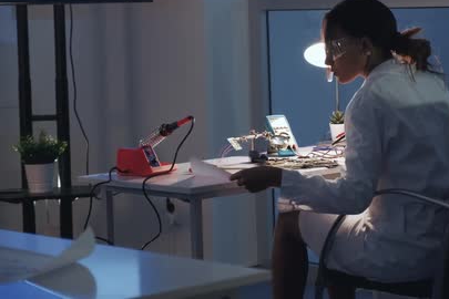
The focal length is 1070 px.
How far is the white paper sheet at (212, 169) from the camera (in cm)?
366.8
